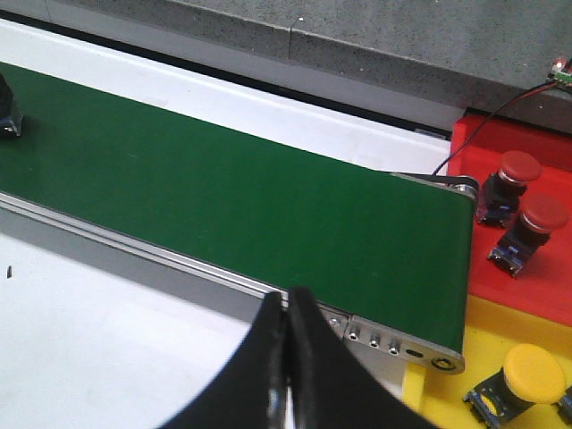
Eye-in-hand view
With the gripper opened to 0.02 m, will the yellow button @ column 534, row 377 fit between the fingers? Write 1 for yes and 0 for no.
0
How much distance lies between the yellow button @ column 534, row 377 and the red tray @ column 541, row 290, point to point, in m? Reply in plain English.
Roughly 0.155 m in a straight line.
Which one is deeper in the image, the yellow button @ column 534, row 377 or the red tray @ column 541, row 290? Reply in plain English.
That's the red tray.
